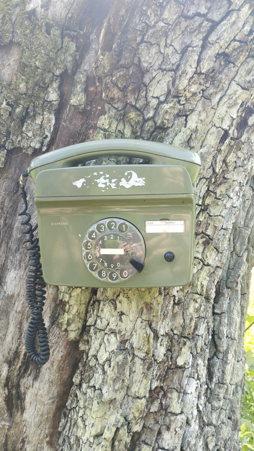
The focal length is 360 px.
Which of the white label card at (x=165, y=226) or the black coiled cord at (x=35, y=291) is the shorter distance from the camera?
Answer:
The white label card.
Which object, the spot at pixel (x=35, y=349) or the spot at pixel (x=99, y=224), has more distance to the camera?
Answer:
The spot at pixel (x=35, y=349).
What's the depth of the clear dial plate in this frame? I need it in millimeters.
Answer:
449 millimetres.
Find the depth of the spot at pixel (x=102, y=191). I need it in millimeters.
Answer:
439 millimetres.
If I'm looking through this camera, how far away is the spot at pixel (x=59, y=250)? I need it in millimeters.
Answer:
469 millimetres.
